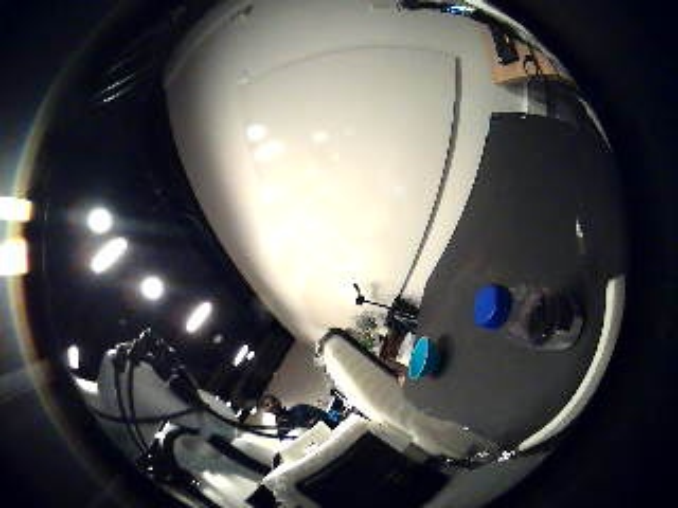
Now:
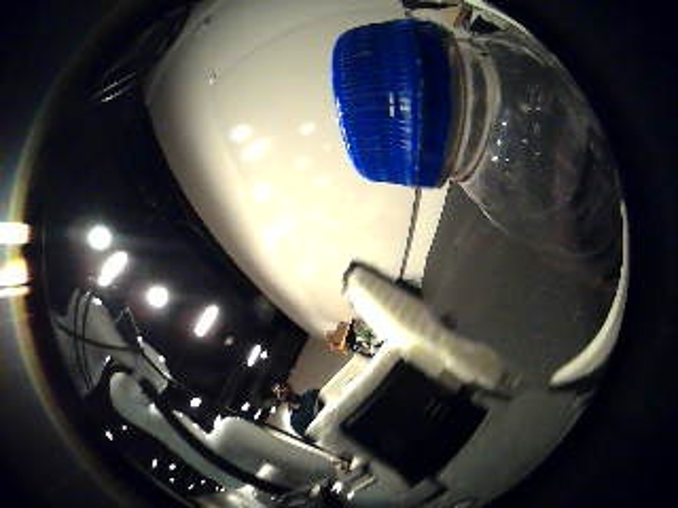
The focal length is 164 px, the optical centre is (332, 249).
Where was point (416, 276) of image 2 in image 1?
[415, 295]
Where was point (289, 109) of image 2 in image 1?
[323, 130]
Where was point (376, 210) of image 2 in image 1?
[388, 236]
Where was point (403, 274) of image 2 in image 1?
[403, 292]
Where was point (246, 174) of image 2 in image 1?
[266, 182]
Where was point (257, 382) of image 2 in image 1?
[241, 381]
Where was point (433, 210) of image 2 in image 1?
[439, 242]
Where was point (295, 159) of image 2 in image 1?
[320, 179]
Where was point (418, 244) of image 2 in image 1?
[421, 268]
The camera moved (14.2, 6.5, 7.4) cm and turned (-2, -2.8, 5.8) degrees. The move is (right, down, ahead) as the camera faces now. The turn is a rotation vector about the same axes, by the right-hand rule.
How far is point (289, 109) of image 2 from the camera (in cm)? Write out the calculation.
In image 1: (323, 130)
Lens distortion: too large to triangulate
Depth ≈ 64.3 cm
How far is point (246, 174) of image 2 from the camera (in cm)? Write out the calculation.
In image 1: (266, 182)
Lens distortion: too large to triangulate
Depth ≈ 107.5 cm
